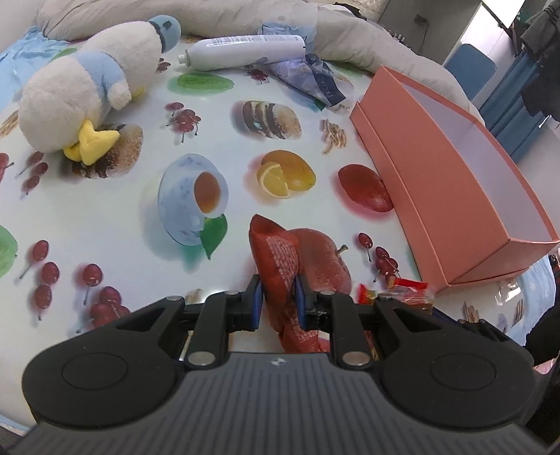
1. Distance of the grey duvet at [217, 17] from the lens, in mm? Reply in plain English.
From where the picture was taken, the grey duvet at [217, 17] is about 445 millimeters away.
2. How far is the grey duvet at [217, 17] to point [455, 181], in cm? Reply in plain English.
Measured in 3D, the distance from the grey duvet at [217, 17] to point [455, 181] is 56.9 centimeters.
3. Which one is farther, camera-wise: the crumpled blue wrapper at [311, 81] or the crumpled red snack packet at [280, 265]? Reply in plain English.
Of the crumpled blue wrapper at [311, 81] and the crumpled red snack packet at [280, 265], the more remote from the camera is the crumpled blue wrapper.
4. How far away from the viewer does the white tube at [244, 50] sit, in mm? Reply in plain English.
The white tube at [244, 50] sits 376 millimeters from the camera.
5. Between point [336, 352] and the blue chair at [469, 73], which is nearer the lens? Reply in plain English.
Of the blue chair at [469, 73] and point [336, 352], nearest the camera position is point [336, 352].
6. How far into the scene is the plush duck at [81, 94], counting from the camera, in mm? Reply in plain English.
The plush duck at [81, 94] sits 167 millimeters from the camera.
